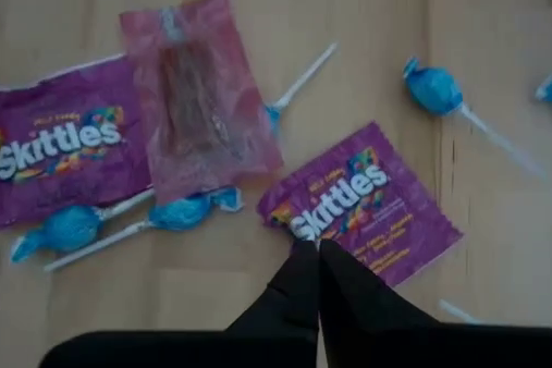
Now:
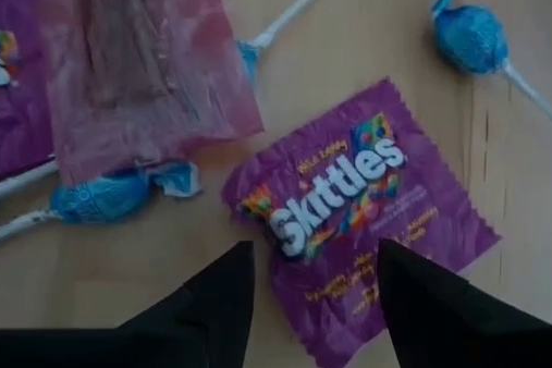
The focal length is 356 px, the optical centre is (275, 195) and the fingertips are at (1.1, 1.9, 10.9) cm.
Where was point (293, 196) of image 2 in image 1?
[306, 208]
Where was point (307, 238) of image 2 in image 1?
[317, 237]
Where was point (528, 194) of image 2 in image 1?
[487, 201]
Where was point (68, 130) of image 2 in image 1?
[159, 169]
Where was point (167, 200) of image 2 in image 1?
[221, 214]
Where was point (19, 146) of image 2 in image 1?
[127, 181]
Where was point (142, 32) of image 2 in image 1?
[203, 104]
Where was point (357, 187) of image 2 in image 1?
[352, 201]
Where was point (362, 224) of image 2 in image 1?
[356, 227]
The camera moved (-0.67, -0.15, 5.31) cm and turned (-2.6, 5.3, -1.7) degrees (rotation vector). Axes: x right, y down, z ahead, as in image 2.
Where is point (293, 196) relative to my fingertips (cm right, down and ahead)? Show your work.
Match in image 1: (306, 208)
Lens distortion: small
Corrected for the turn = (306, 208) rotated by (2.6, -5.3, 1.7) degrees = (273, 192)
Parallax in x = 273 - 293 = -20 px
Pixels from centre = 273 - 275 = -2 px
Depth = (focal length * move right - pixels from centre * move ahead) / parallax = (356 * (-0.67) - (-2) * 5.31) / (-20) = (-238.52 - (-10.62)) / (-20) = -227.9 / (-20) = 11.4 cm
Right of the camera = (x - centre x) * depth / focal length = (293 - 275) * 11.4 / 356 = 0.6 cm
Down from the camera = (y - centre y) * depth / focal length = (196 - 195) * 11.4 / 356 = 0.0 cm
Offset = (right, down, depth) - fingertips = (0.6, 0.0, 11.4) - (1.1, 1.9, 10.9) = (-0.5, -1.9, 0.5) cm
If I closed now, would that point be between the fingertips? maybe
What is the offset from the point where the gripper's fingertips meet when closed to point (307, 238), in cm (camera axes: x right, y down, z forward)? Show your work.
Match in image 1: (317, 237)
Lens distortion: small
Corrected for the turn = (317, 237) rotated by (2.6, -5.3, 1.7) degrees = (283, 221)
Parallax in x = 283 - 307 = -24 px
Pixels from centre = 283 - 275 = 8 px
Depth = (focal length * move right - pixels from centre * move ahead) / parallax = (356 * (-0.67) - 8 * 5.31) / (-24) = (-238.52 - 42.48) / (-24) = -281 / (-24) = 11.7 cm
Right of the camera = (x - centre x) * depth / focal length = (307 - 275) * 11.7 / 356 = 1.1 cm
Down from the camera = (y - centre y) * depth / focal length = (238 - 195) * 11.7 / 356 = 1.4 cm
Offset = (right, down, depth) - fingertips = (1.1, 1.4, 11.7) - (1.1, 1.9, 10.9) = (0.0, -0.5, 0.8) cm
If I closed now, would that point be between the fingertips? maybe
